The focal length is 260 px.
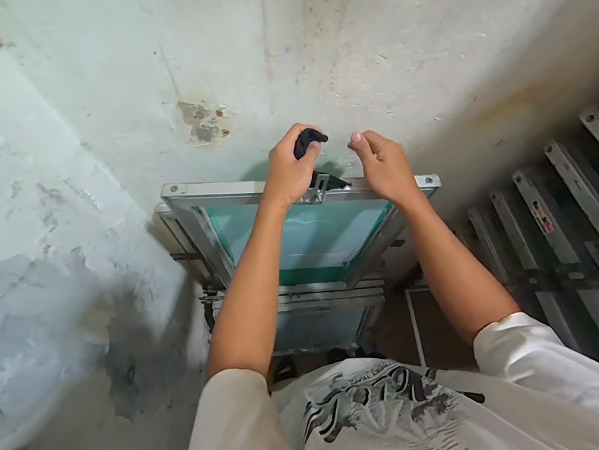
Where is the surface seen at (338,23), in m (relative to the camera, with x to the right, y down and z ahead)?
(0.051, -0.266, 0.346)

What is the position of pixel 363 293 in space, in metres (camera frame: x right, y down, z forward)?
(0.263, 0.280, 1.067)

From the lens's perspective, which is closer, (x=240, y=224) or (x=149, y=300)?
(x=240, y=224)

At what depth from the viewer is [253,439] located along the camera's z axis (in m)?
0.236

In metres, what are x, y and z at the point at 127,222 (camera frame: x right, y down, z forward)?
(-0.402, -0.007, 0.612)

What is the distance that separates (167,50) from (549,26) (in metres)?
0.529

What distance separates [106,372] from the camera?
510mm

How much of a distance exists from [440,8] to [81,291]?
69.6 cm

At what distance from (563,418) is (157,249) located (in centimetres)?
83.5

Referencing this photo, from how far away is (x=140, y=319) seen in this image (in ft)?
2.127

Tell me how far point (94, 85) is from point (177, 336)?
2.431 ft

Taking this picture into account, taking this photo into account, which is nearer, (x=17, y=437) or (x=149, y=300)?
(x=17, y=437)

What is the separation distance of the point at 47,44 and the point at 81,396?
53.8cm

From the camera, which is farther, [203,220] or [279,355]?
[279,355]

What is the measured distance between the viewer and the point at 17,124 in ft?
1.176

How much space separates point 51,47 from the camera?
1.138 ft

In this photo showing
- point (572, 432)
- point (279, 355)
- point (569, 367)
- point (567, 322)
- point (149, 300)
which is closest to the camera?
point (572, 432)

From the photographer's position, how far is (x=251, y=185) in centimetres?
44.1

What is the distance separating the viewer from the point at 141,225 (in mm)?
678

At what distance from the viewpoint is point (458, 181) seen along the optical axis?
0.706 m

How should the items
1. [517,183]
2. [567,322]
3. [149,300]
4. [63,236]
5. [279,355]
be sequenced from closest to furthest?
[63,236] < [567,322] < [517,183] < [149,300] < [279,355]

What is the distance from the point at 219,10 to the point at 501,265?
0.746 m

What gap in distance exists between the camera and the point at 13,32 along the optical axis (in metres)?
0.328
